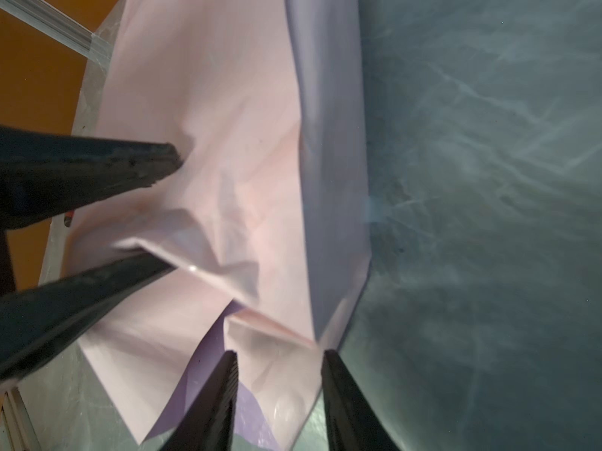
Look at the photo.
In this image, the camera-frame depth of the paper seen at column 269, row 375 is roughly 6 inches.
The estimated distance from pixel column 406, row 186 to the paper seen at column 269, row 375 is 5 inches.
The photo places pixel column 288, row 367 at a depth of 5 inches.
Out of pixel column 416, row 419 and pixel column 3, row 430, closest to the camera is pixel column 416, row 419.
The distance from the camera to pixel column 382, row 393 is 4 inches.
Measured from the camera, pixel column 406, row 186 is 5 inches away.
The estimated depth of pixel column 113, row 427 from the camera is 9 inches.
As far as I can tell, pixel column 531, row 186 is 4 inches from the camera.
